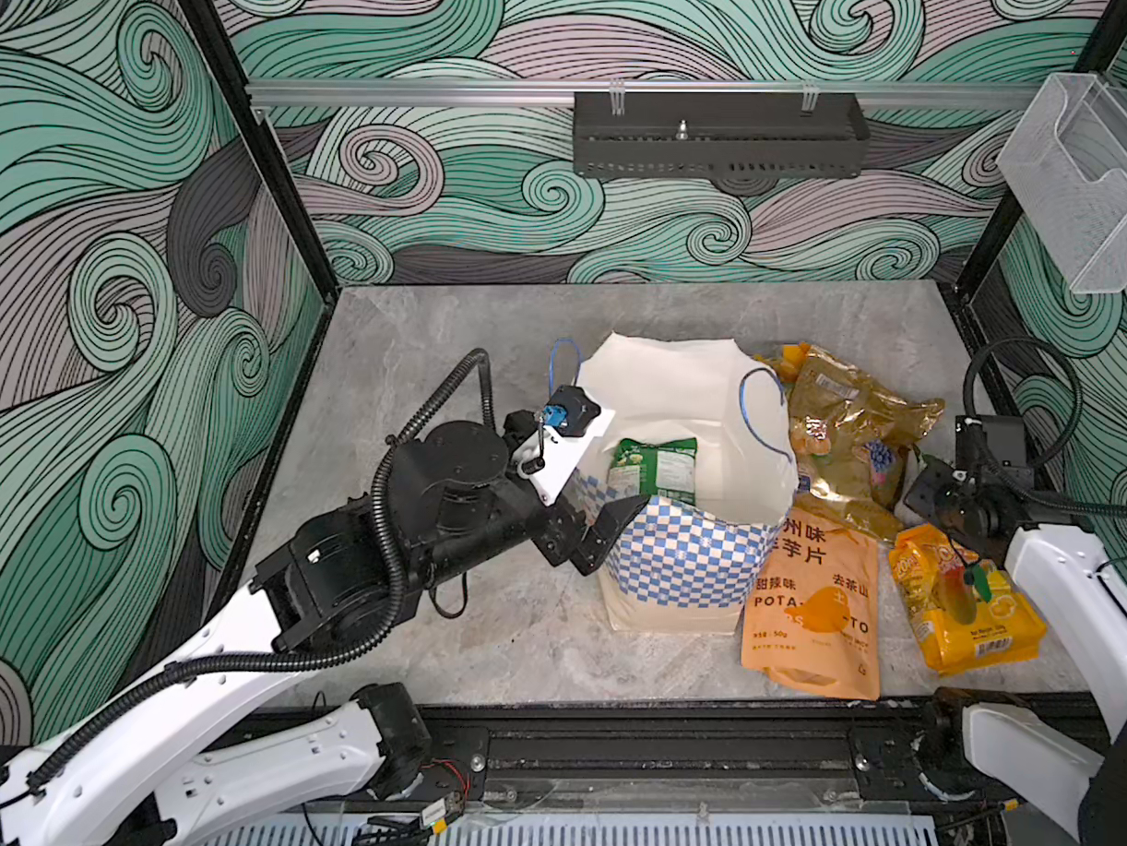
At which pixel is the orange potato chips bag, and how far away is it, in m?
(818, 571), 0.869 m
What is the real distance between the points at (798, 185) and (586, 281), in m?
0.423
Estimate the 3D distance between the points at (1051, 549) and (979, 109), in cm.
73.8
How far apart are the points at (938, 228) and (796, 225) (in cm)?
25.7
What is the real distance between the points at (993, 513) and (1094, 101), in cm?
65.7
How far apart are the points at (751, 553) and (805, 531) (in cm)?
26.7
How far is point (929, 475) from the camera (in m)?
0.783
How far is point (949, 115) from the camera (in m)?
1.037
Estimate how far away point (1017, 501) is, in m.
0.603
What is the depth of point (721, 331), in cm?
118.3
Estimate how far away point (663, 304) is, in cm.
123.3
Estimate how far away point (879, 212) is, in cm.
117.9
